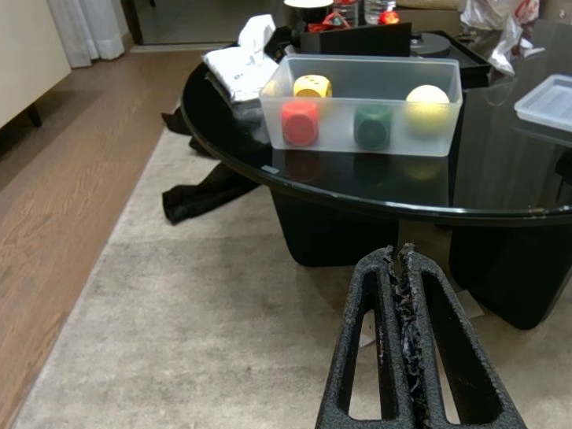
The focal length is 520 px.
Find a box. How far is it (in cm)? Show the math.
Pixel: (364, 120)
Edge pixels: (261, 100), (459, 108)
Size in pixels = √((459 - 261)² + (108 - 100)²) = 198 px
Actual size ≈ 24.8 cm
Depth = focal length · actual size / size in pixels = 520 · 24.8 / 198 = 65.1 cm
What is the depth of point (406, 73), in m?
0.757
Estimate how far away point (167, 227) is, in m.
1.290
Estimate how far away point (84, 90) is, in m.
2.036
